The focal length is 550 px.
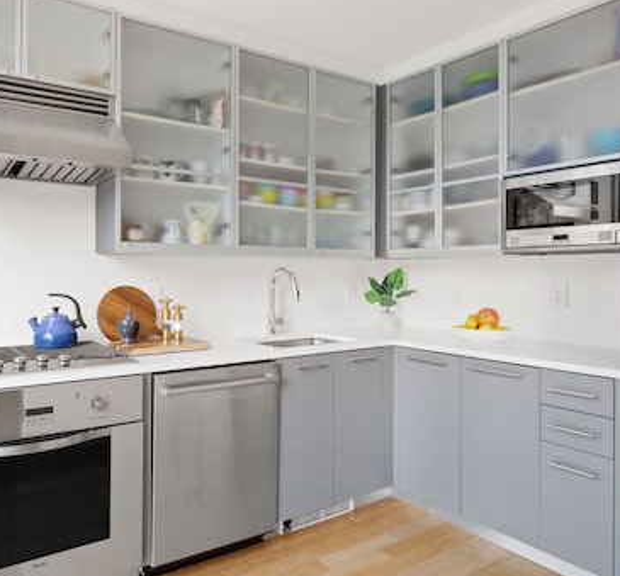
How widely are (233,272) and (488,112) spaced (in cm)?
161

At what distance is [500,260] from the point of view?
3.30 m

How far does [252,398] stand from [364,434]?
2.54 feet

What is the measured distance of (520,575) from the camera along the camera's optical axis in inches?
96.6

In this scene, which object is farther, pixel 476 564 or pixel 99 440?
pixel 476 564

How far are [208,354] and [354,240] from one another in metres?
1.34

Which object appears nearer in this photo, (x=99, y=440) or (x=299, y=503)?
(x=99, y=440)

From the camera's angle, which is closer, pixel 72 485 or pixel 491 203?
pixel 72 485

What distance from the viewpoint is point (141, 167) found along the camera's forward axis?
100 inches

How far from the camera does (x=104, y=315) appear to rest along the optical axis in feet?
8.67

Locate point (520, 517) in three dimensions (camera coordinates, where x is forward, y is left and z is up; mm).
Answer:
(2534, -922, -1019)

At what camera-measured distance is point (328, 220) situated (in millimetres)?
3293

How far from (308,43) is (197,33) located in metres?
0.69

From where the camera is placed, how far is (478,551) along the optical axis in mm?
2646

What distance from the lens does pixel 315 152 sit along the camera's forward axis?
126 inches

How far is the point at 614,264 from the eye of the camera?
9.27ft

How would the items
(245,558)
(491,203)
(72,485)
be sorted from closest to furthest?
(72,485), (245,558), (491,203)

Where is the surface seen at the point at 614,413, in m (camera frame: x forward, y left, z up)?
(2.24, -1.16, -0.49)

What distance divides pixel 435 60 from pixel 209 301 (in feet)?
6.18

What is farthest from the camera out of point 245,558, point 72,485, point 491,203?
point 491,203

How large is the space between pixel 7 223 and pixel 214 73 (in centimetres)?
126

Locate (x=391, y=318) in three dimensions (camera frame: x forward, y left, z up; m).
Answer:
(3.68, -0.52, -0.20)

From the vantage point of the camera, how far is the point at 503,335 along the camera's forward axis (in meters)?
2.90
